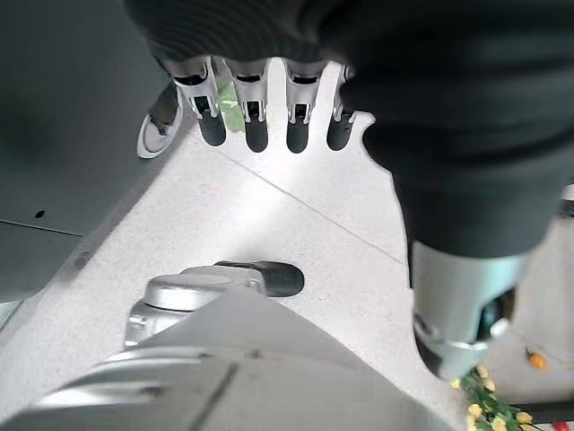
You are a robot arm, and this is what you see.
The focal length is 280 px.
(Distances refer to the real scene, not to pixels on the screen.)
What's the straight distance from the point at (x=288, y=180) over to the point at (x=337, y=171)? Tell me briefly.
Roughly 125 millimeters in a straight line.
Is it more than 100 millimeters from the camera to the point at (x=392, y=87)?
No.
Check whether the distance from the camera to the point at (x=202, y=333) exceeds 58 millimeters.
Yes.
